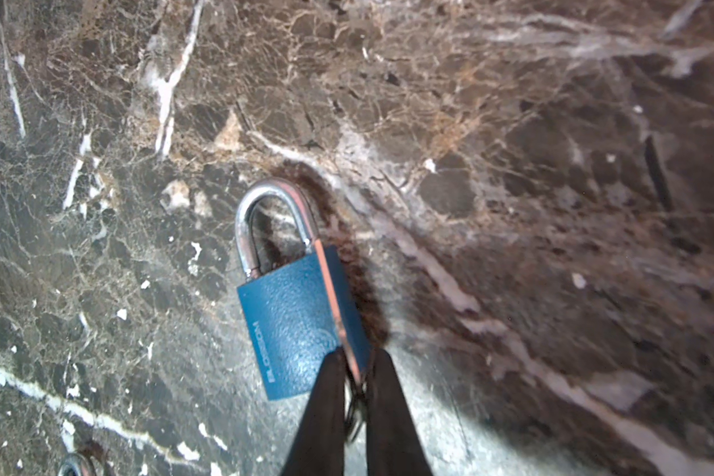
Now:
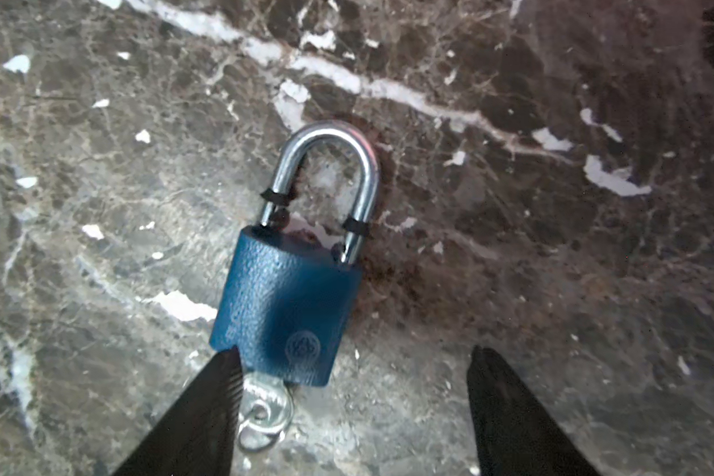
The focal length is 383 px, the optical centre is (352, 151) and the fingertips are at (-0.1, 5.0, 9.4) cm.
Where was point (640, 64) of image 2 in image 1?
[222, 383]
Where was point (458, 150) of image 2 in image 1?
[143, 463]
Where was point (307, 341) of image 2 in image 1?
out of view
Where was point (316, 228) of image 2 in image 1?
out of view
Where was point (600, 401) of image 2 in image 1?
out of view
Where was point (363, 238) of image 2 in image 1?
out of view
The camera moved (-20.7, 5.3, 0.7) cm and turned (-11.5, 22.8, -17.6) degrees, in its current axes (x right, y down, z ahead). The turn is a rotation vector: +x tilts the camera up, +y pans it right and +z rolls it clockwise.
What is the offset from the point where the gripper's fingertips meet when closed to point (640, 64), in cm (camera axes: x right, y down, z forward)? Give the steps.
Match in image 1: (222, 383)
Lens distortion: small
Corrected for the turn = (222, 383) rotated by (11.5, -22.8, 17.6) degrees = (-32, 255)
Shift in x = -32 - 640 = -672 px
Pixels from centre = -32 - 352 = -384 px
Depth = (focal length * move right - pixels from centre * move ahead) / shift = (383 * (-20.7) - (-384) * 0.7) / (-672) = (-7928.1 - (-268.8)) / (-672) = -7659.3 / (-672) = 11.4 cm
Right of the camera = (x - centre x) * depth / focal length = (640 - 352) * 11.4 / 383 = 8.6 cm
Down from the camera = (y - centre y) * depth / focal length = (64 - 151) * 11.4 / 383 = -2.6 cm
Offset = (right, down, depth) - fingertips = (8.6, -2.6, 11.4) - (-0.1, 5.0, 9.4) = (8.7, -7.6, 2.0) cm
If I closed now, would that point be between the fingertips? no
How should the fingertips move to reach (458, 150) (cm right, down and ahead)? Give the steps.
Match in image 1: (143, 463)
Lens distortion: small
Corrected for the turn = (143, 463) rotated by (11.5, -22.8, 17.6) degrees = (-182, 332)
Shift in x = -182 - 458 = -640 px
Pixels from centre = -182 - 352 = -534 px
Depth = (focal length * move right - pixels from centre * move ahead) / shift = (383 * (-20.7) - (-534) * 0.7) / (-640) = (-7928.1 - (-373.8)) / (-640) = -7554.3 / (-640) = 11.8 cm
Right of the camera = (x - centre x) * depth / focal length = (458 - 352) * 11.8 / 383 = 3.3 cm
Down from the camera = (y - centre y) * depth / focal length = (150 - 151) * 11.8 / 383 = 0.0 cm
Offset = (right, down, depth) - fingertips = (3.3, 0.0, 11.8) - (-0.1, 5.0, 9.4) = (3.4, -5.0, 2.4) cm
If I closed now, would that point be between the fingertips? no
